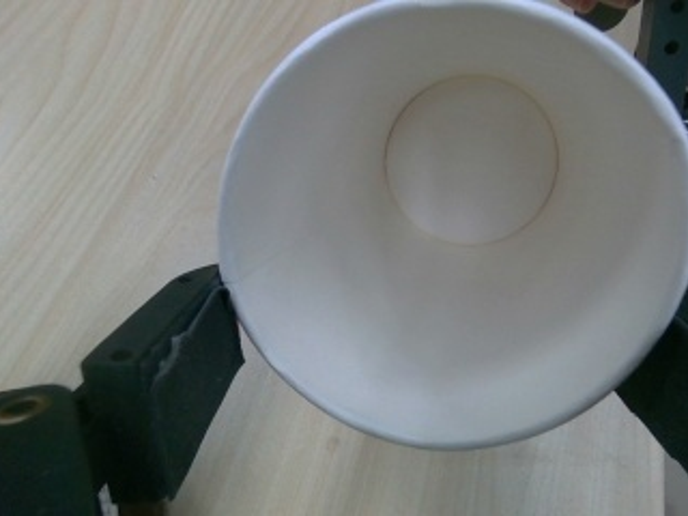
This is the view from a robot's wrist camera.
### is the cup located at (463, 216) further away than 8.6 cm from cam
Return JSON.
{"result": true}

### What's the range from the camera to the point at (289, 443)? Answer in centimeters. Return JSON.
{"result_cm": 20}

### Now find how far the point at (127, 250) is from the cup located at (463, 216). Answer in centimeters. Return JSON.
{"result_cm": 18}

